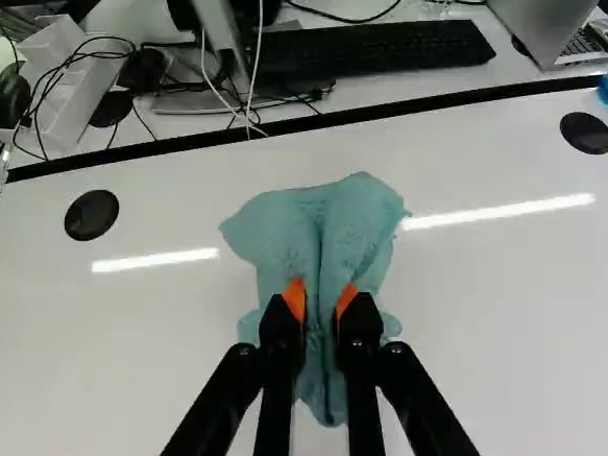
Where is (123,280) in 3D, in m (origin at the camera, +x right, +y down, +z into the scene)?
(-0.258, 0.075, 0.367)

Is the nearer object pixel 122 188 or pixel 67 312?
pixel 67 312

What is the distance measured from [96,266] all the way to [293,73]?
17.39 inches

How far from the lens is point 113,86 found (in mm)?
518

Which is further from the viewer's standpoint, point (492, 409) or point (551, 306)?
point (551, 306)

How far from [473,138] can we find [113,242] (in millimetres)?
599

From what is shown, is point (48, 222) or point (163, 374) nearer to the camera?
point (163, 374)

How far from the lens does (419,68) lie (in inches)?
18.45

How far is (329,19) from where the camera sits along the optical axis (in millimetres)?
543

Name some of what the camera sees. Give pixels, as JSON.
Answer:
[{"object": "towel", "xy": [343, 222]}]

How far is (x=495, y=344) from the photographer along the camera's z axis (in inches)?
11.14

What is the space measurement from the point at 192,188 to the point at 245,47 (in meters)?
0.245

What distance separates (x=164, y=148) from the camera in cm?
46.2

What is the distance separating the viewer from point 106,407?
0.297 metres

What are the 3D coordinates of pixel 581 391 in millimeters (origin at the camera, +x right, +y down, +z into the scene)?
(327, 193, 250)

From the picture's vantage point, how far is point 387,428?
26.0 cm

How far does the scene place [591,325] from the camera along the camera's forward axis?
0.913 ft

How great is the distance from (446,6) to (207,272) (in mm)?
702
